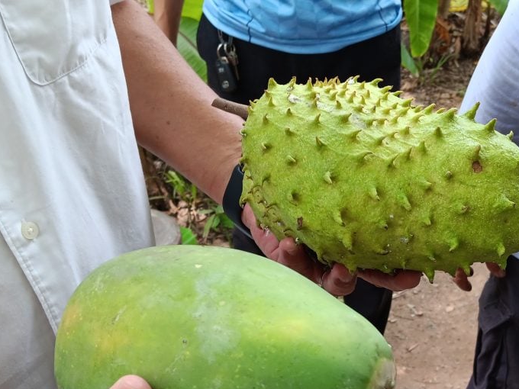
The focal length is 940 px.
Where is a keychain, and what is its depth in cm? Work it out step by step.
Pixel: (227, 64)
Edge pixels: (220, 31), (229, 92)
Size in pixels = sqrt((229 - 220)^2 + (92 - 31)^2) = 62 px
Physical size ≈ 8.8 cm
Distance from the camera = focal length * physical size / size in pixels = 940 * 8.8 / 62 = 133.4 cm
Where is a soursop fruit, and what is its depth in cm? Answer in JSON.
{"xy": [388, 179], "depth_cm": 76.0}
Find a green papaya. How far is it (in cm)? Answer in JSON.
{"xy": [226, 360], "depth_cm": 62.2}
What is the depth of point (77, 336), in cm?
66.7
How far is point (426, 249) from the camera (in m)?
0.77
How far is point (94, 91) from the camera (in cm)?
77.1
